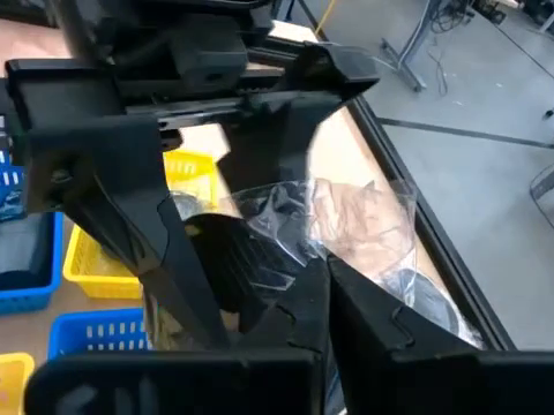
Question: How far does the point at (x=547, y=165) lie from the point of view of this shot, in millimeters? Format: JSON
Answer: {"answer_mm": 2935}

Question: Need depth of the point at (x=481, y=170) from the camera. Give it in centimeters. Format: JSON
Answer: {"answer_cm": 252.5}

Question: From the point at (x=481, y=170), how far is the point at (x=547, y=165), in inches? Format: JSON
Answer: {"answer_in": 34.7}

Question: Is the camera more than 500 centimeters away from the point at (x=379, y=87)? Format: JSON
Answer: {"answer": false}

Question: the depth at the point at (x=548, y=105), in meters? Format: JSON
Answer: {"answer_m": 3.886}

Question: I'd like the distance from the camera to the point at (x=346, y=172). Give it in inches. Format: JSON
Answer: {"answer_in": 21.4}

